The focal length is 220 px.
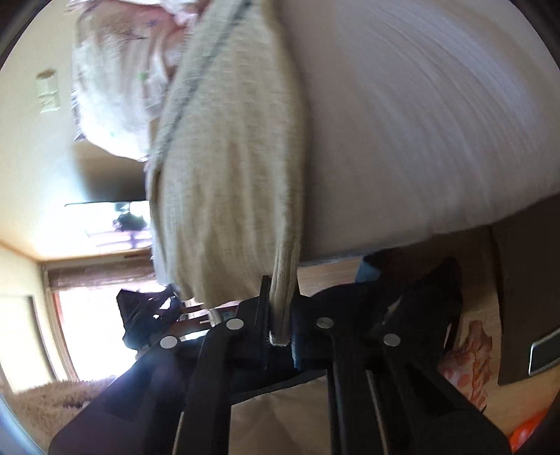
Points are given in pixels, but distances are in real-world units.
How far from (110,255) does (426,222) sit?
3.61 m

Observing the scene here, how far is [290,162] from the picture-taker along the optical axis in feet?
0.33

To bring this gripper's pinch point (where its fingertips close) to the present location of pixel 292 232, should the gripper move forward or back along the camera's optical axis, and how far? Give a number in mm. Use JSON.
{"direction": "back", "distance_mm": 31}

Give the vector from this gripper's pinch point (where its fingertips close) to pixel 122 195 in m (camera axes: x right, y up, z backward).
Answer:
(-0.809, 0.211, -0.771)

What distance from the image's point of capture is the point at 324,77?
0.09m

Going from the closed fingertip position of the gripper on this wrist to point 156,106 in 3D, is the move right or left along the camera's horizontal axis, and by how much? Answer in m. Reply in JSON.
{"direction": "left", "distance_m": 0.287}

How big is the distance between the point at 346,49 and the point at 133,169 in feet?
3.72

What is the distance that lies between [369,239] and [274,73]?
105 millimetres

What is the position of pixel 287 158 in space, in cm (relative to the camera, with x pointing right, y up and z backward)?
(0.4, 3.5, -10.2)

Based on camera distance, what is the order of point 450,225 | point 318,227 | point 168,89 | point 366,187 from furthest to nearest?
point 168,89
point 318,227
point 366,187
point 450,225

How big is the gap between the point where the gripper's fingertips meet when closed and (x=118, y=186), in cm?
112.5

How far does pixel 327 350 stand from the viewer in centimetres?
6.5

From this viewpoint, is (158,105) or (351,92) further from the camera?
(158,105)

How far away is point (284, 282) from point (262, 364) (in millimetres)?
40

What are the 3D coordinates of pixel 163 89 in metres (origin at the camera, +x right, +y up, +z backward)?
(-0.252, 0.308, -0.351)

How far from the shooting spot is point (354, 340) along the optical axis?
0.205ft

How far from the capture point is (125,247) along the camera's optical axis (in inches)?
110.43

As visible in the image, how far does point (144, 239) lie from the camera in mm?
2950

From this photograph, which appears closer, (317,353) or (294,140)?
(317,353)

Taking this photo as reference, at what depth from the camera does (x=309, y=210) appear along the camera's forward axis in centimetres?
10.3

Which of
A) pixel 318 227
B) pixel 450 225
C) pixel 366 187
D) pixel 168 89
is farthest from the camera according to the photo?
pixel 168 89

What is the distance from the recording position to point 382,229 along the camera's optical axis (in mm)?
77

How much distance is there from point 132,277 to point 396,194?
3.64 m

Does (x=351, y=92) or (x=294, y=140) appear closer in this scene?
(x=351, y=92)

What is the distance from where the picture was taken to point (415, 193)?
65 millimetres

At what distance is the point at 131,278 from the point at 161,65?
339.2 cm

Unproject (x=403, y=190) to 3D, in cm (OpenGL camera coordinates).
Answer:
(4.5, 1.4, -6.8)
